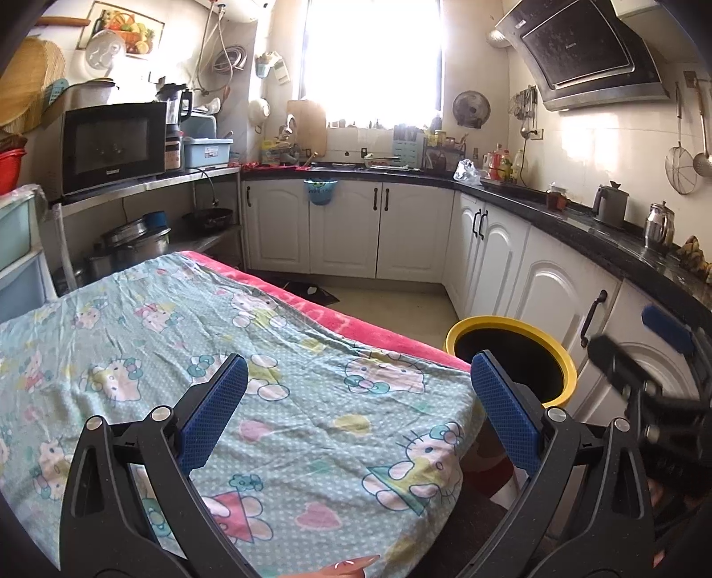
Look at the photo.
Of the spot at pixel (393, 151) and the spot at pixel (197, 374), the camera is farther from the spot at pixel (393, 151).
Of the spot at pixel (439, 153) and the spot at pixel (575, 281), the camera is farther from the spot at pixel (439, 153).
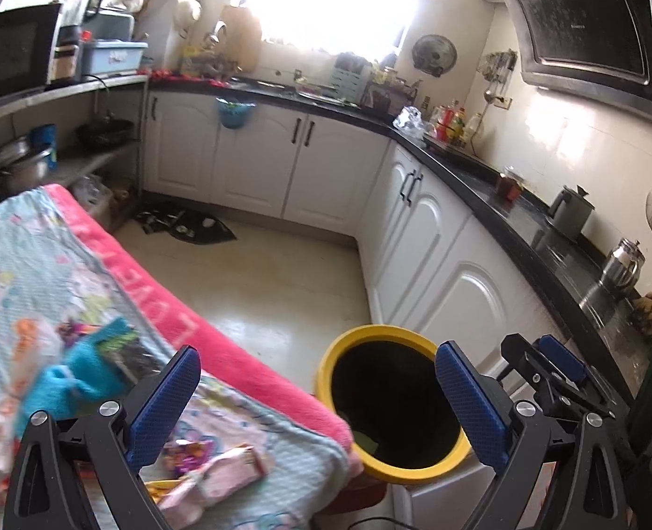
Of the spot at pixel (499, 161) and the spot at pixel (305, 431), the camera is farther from the spot at pixel (499, 161).
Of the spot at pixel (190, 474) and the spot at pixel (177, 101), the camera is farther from the spot at pixel (177, 101).
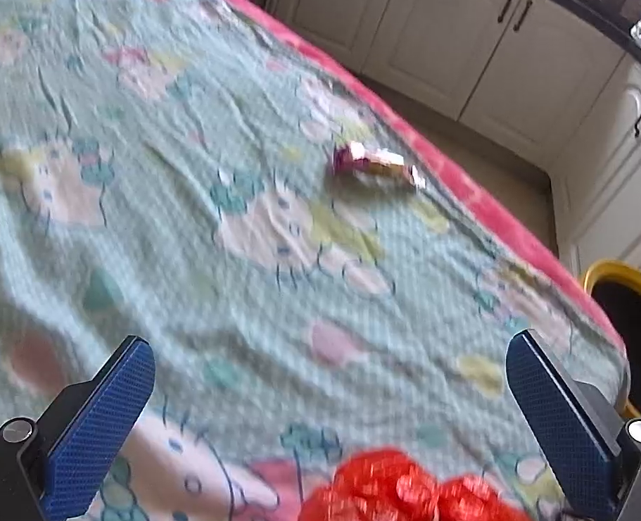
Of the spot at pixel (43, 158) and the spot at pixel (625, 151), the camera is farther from the spot at pixel (625, 151).
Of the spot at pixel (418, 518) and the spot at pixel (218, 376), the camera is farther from the spot at pixel (218, 376).
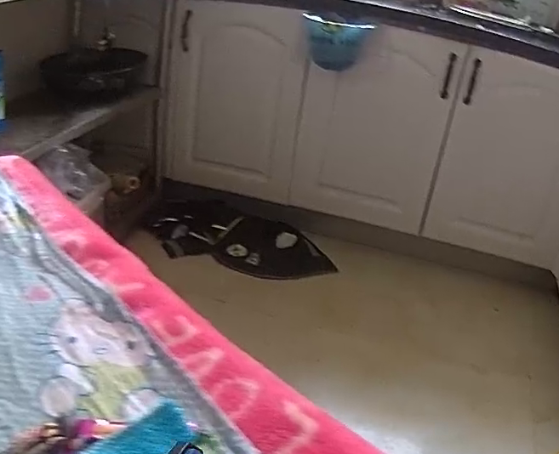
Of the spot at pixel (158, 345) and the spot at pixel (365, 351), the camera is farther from the spot at pixel (365, 351).
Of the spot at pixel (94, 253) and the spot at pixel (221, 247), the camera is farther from the spot at pixel (221, 247).
